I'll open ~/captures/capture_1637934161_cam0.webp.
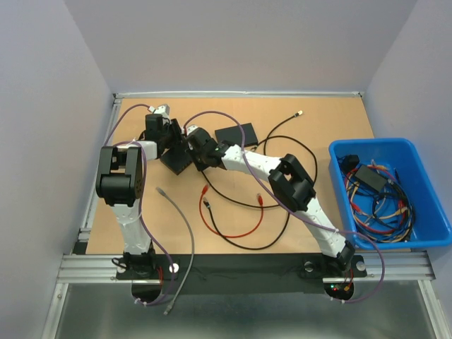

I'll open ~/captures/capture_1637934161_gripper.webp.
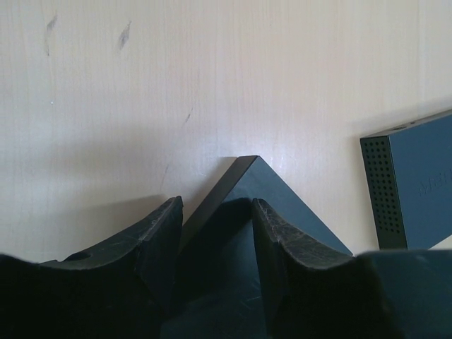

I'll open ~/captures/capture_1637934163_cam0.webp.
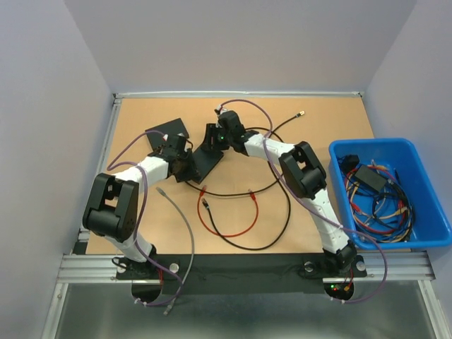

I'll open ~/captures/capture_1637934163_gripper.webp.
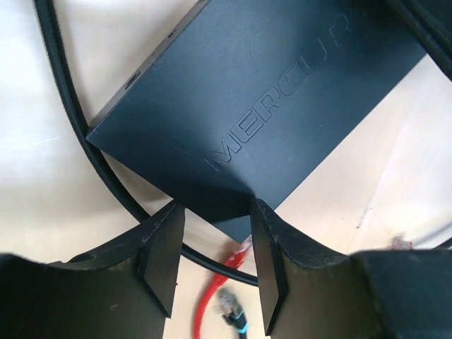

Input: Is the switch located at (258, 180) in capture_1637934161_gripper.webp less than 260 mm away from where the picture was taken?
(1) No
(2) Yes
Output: (2)
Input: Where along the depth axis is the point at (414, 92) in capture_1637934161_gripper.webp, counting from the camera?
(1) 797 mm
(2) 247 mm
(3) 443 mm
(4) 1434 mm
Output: (2)
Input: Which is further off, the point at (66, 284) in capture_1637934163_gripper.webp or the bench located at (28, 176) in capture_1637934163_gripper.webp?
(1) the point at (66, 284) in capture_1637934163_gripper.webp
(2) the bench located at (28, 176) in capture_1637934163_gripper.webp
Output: (2)
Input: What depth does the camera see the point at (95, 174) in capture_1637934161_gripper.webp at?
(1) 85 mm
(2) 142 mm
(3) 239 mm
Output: (2)
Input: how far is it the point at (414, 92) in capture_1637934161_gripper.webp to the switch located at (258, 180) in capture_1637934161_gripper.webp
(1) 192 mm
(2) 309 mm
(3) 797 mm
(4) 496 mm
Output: (1)
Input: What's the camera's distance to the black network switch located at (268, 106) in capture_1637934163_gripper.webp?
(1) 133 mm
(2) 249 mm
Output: (1)
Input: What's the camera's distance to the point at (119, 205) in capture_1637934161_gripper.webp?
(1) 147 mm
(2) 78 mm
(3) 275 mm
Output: (1)
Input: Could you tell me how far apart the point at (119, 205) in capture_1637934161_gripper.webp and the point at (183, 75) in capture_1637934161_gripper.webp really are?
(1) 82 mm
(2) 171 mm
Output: (1)
